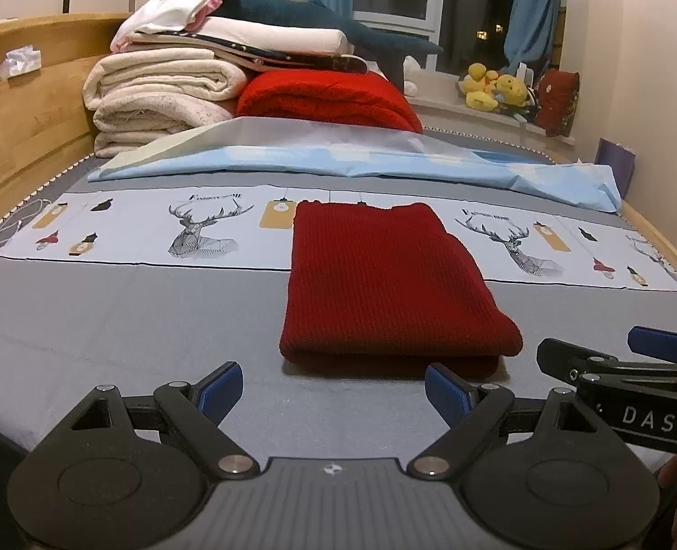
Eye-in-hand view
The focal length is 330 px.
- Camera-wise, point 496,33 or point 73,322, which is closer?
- point 73,322
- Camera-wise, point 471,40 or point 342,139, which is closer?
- point 342,139
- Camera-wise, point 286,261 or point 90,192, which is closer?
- point 286,261
